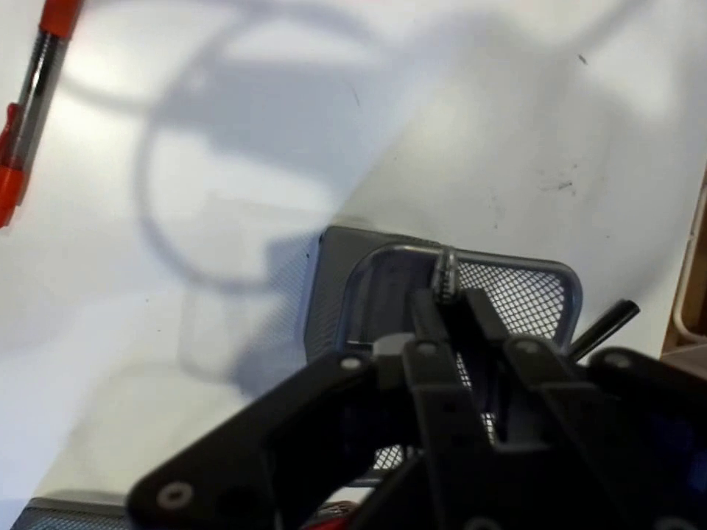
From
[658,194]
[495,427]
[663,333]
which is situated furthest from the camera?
[663,333]

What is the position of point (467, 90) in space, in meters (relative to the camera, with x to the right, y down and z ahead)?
(0.060, -0.093, 0.289)

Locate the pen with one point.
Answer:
(445, 274)

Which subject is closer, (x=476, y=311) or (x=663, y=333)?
(x=476, y=311)

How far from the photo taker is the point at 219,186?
268mm

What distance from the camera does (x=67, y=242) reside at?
0.256 meters

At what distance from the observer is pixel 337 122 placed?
275 millimetres

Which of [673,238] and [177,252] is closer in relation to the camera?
[177,252]

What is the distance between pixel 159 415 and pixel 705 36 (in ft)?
1.248

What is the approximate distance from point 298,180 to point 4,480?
0.718ft

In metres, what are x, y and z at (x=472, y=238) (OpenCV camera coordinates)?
(0.069, -0.015, 0.315)

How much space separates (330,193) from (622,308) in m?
0.212

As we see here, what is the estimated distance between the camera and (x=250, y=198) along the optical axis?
0.273 metres

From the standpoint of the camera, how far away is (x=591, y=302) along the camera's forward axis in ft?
1.152

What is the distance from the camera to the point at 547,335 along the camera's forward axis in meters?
0.215

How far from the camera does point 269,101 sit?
0.263 meters

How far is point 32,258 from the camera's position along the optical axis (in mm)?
253

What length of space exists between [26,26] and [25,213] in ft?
0.266
